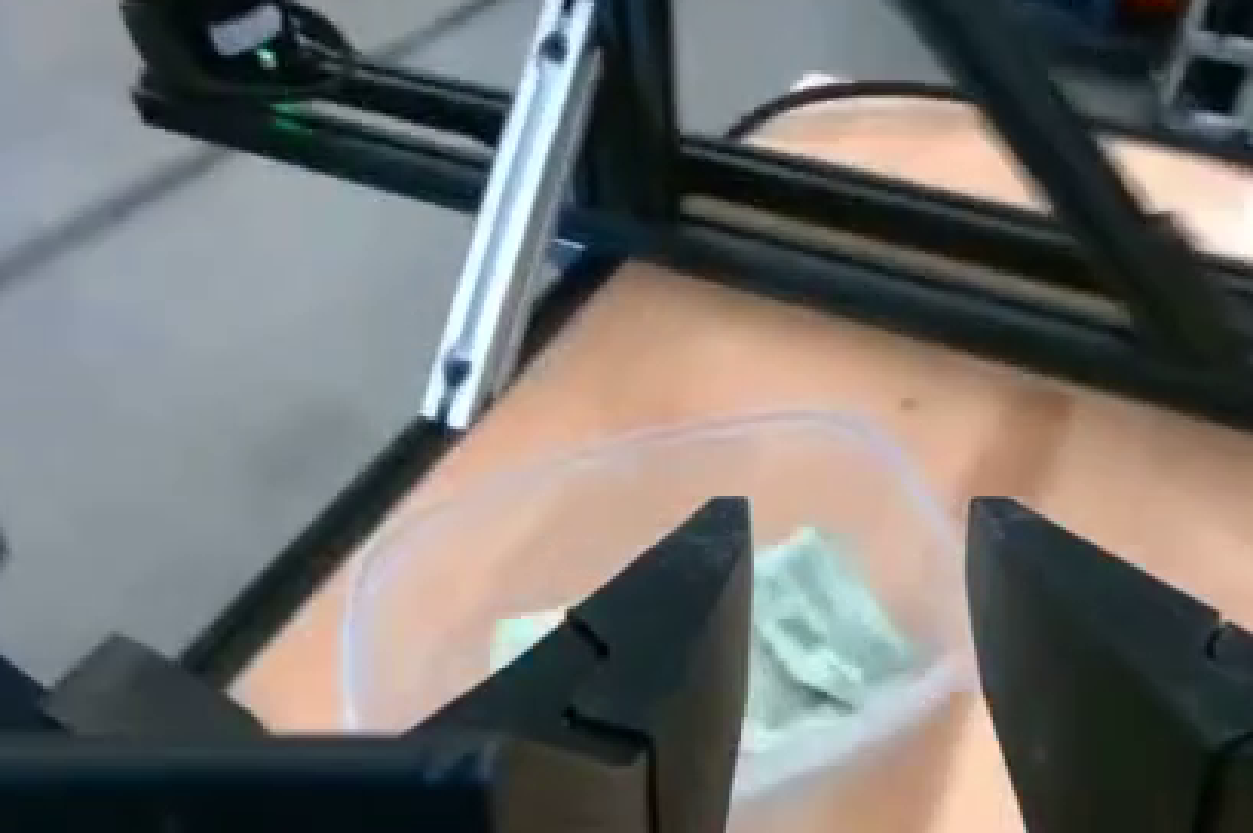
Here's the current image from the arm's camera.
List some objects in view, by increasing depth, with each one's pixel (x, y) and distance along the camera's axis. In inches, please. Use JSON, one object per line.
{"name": "light green cloth", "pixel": [819, 641], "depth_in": 10.0}
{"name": "clear plastic container", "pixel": [430, 592], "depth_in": 11.2}

